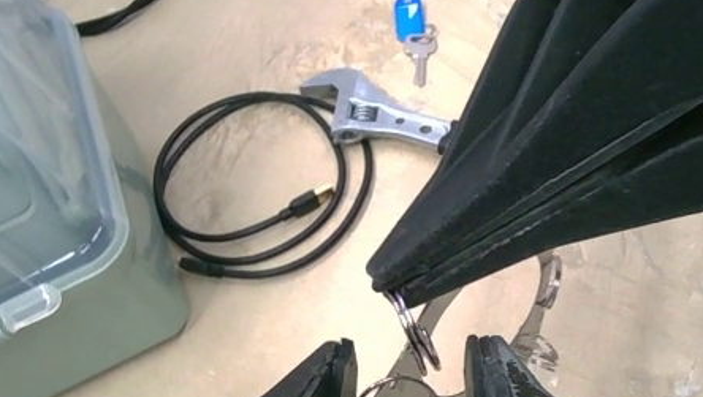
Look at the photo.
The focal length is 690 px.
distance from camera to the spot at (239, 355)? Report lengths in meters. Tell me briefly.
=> The estimated depth of the spot at (239, 355) from the camera is 0.426 m.
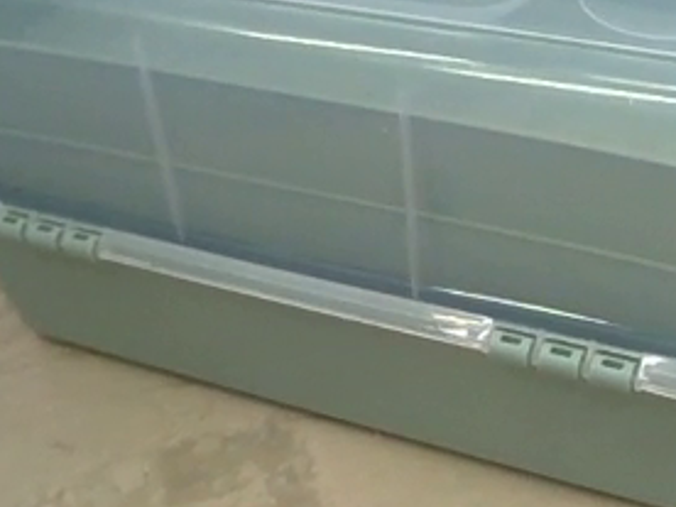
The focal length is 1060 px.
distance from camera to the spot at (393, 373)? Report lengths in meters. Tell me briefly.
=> The estimated depth of the spot at (393, 373) from the camera is 0.457 m.
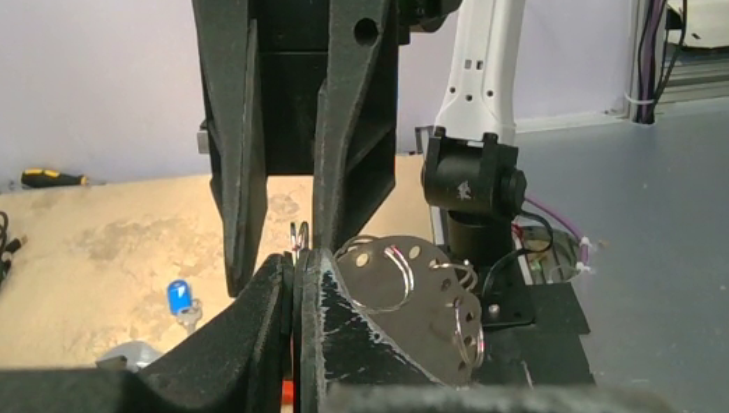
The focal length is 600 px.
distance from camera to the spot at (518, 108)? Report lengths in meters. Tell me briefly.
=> The estimated depth of the spot at (518, 108) from the camera is 0.858 m.
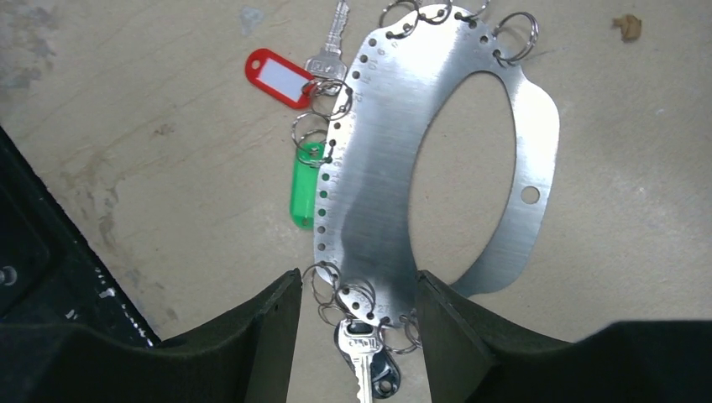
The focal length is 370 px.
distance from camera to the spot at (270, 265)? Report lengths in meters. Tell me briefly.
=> The estimated depth of the spot at (270, 265) from the camera is 0.214 m.
